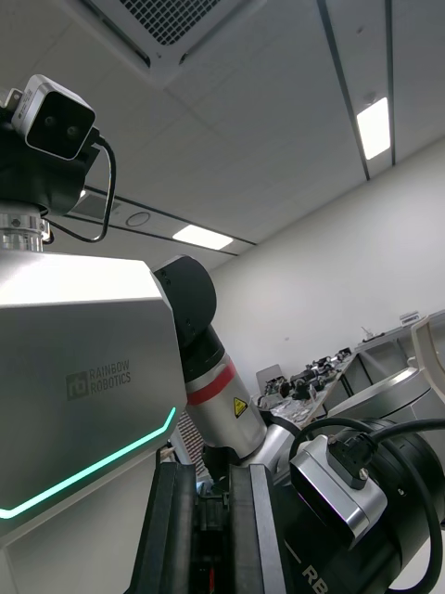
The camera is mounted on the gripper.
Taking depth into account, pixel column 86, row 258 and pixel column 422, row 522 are 0.298 metres apart.
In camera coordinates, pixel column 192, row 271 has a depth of 0.451 metres.
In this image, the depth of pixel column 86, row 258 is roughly 0.291 metres.
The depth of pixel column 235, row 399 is 0.458 metres.
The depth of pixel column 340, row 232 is 4.878 metres.
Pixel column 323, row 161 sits 3.809 metres from the camera.
